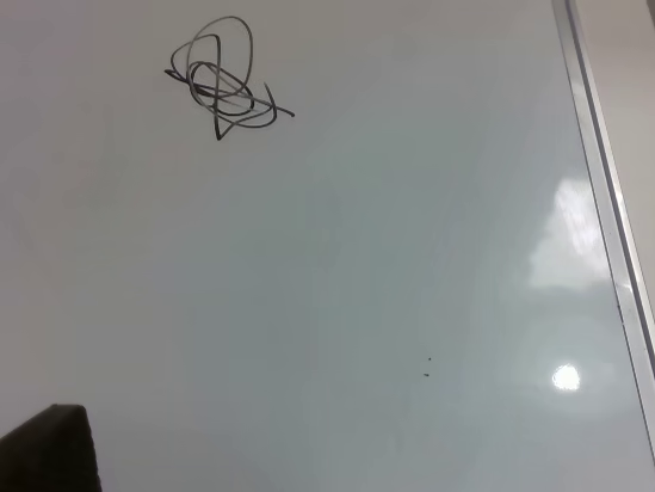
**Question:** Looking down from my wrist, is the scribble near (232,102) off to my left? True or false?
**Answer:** True.

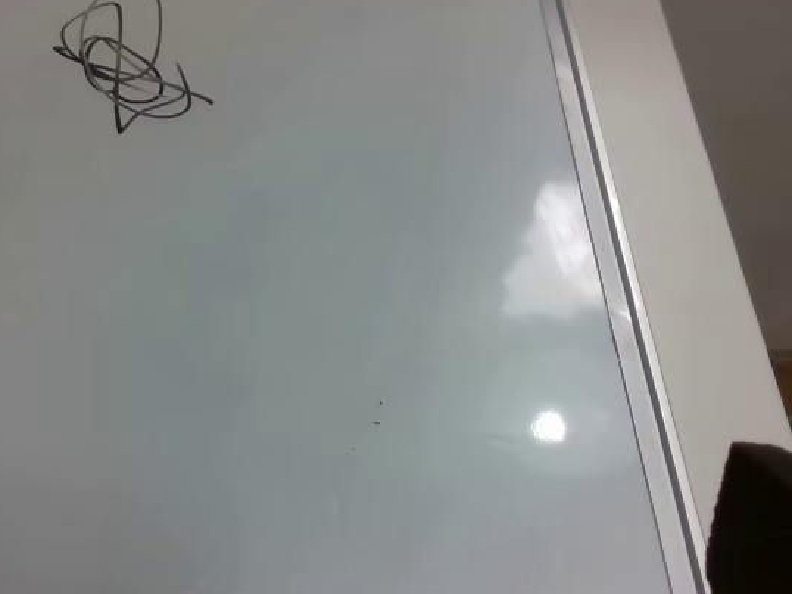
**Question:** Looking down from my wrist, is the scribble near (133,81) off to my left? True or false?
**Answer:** True.

